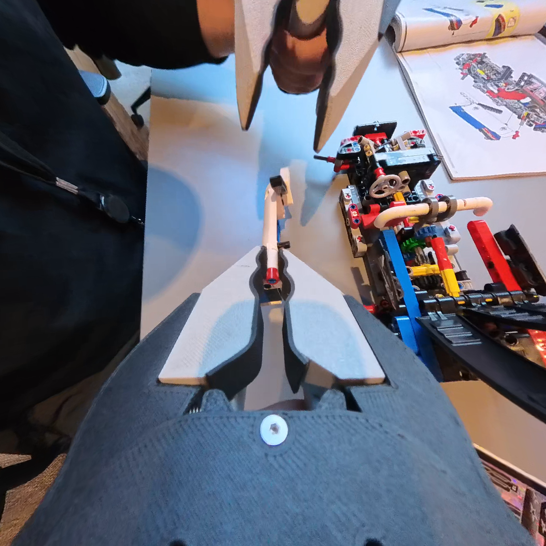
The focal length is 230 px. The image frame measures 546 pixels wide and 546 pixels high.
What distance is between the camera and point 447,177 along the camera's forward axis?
0.244 m

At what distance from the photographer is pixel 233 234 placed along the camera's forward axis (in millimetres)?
237

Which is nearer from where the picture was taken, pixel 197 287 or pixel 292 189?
pixel 197 287

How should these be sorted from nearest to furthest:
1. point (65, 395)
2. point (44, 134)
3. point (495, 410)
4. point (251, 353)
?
point (251, 353)
point (495, 410)
point (44, 134)
point (65, 395)

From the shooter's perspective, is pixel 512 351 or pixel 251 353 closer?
pixel 251 353

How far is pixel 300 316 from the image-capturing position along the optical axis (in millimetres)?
85

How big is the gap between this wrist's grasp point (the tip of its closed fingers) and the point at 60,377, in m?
0.231

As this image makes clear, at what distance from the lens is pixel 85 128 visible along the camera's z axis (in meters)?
0.227

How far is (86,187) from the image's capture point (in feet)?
0.701

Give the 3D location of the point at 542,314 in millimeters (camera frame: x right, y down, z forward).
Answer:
(132, 20, 112)

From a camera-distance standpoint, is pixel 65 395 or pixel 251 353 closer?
pixel 251 353

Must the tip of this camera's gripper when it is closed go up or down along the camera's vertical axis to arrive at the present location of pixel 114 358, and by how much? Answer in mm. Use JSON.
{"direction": "down", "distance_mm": 104}

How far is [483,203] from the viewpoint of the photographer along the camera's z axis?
15.6 cm

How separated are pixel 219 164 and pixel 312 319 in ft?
0.846

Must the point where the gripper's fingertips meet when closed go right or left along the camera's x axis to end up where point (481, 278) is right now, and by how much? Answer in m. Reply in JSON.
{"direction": "right", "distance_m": 0.181}

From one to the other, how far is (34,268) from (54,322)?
0.148 ft

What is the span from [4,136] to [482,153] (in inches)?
16.96

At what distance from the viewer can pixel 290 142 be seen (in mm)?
285

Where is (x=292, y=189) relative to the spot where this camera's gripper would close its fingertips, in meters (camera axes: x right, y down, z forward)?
(0.022, -0.079, 0.102)

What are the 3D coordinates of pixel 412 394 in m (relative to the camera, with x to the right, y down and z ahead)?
(0.037, 0.032, 0.061)

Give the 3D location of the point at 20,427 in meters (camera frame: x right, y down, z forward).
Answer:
(-0.246, 0.151, 0.223)

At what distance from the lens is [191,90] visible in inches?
13.58

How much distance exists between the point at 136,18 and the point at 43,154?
0.187 meters

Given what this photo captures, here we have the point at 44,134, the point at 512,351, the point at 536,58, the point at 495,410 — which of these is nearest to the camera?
the point at 512,351

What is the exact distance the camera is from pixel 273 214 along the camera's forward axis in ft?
0.514

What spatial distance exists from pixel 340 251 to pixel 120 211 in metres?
0.224

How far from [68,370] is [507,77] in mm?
604
